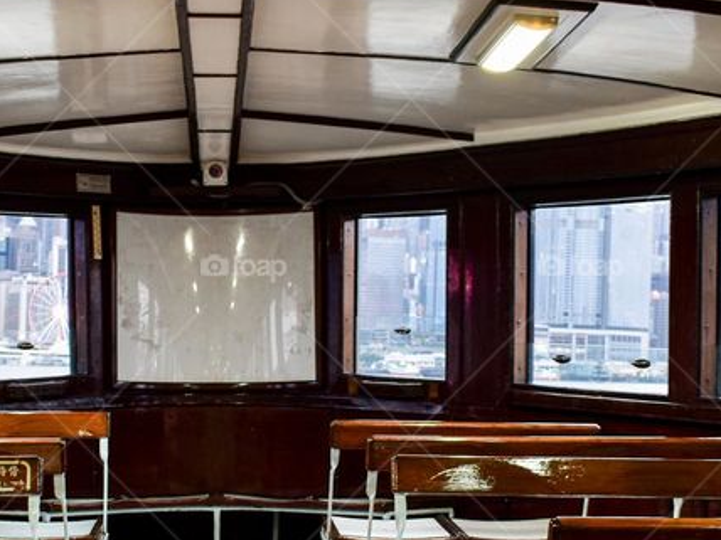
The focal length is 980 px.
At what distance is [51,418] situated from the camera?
369 centimetres

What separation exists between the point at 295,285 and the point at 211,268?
51 cm

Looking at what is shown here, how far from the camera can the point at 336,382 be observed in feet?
19.0

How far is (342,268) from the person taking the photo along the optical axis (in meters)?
5.84

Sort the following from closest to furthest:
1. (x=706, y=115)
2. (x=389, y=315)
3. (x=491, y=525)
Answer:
(x=491, y=525) → (x=706, y=115) → (x=389, y=315)

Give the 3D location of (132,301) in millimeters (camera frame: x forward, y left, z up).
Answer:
(5646, 1338, -184)

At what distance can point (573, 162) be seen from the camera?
199 inches

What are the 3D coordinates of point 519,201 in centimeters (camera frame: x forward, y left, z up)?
(533, -80, 34)

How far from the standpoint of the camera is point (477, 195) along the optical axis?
5425 mm

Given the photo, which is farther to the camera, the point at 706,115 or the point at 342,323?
the point at 342,323

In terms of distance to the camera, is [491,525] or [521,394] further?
[521,394]

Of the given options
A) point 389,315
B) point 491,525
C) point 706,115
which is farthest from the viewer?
point 389,315

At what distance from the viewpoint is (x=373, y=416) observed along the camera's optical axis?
5.50m

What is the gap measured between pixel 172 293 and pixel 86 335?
565 mm

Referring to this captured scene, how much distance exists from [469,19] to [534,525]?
6.02ft

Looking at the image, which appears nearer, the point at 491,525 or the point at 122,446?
the point at 491,525

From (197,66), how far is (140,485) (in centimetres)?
262

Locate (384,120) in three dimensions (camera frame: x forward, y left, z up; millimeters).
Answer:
(5042, -102, 732)

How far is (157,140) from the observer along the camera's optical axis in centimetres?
531

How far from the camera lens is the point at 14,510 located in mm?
4419

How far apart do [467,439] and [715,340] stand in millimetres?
2088

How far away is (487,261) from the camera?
5393 mm

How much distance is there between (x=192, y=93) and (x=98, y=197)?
68.5 inches
